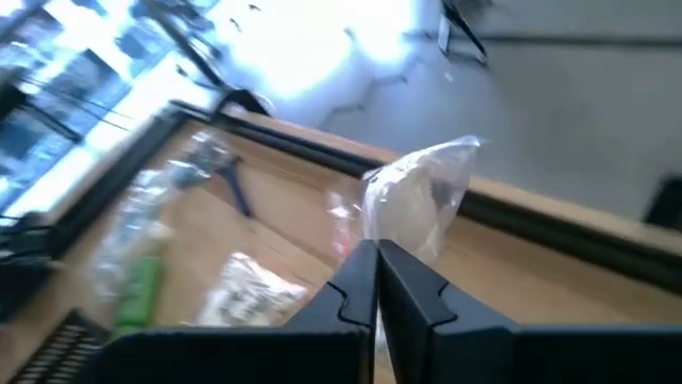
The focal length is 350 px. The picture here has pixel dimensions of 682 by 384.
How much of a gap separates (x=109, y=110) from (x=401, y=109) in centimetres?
281.0

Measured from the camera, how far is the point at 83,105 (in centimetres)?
297.5

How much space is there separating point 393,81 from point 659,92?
1.063m

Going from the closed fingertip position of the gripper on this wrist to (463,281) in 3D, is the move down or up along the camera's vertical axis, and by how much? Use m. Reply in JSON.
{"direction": "down", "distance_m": 0.052}

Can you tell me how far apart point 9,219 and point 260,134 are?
19.33 inches

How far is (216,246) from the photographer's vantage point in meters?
0.408

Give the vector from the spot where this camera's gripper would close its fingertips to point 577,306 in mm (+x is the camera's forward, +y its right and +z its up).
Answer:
(123, 145, -59)

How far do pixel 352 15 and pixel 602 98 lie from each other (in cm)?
170.0

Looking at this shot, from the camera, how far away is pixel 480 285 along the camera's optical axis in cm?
26.4

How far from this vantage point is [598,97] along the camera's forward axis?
4.133 feet

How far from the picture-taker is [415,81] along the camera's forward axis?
5.676ft

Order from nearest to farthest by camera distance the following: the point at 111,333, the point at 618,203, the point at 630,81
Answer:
the point at 111,333 < the point at 618,203 < the point at 630,81

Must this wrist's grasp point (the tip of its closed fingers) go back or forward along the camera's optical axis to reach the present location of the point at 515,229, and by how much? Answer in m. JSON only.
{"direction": "forward", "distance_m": 0.162}

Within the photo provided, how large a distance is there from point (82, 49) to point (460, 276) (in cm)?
362.6

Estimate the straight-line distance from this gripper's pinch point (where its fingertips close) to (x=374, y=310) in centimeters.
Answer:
4.5

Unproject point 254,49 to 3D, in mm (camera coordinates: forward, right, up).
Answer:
(2710, -743, 1123)

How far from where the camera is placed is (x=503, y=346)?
0.037 metres

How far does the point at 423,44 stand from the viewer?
1.865m

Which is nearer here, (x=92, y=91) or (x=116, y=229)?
(x=116, y=229)

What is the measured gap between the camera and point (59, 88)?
284.0 cm

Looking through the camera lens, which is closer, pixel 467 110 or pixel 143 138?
pixel 143 138

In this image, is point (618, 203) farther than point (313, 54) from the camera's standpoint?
No

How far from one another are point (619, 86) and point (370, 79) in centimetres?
110.9

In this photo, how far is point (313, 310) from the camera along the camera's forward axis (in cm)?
6.2

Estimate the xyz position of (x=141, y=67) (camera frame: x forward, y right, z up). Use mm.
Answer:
(3117, -1890, 1133)

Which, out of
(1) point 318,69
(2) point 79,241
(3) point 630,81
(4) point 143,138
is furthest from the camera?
(1) point 318,69

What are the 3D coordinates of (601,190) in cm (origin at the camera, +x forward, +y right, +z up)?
(107.3, 79.4, 0.5)
